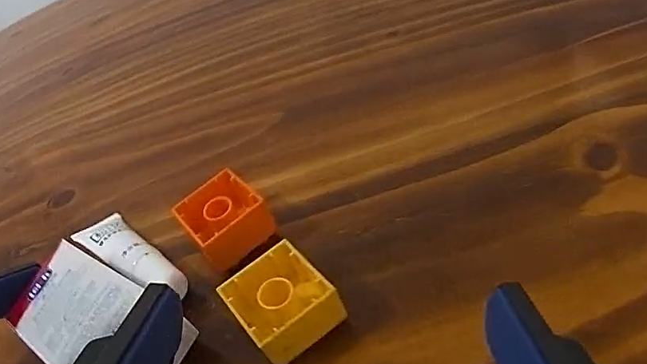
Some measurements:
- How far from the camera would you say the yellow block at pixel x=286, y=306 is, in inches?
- 6.2 inches
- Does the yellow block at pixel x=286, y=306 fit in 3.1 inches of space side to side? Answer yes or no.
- Yes
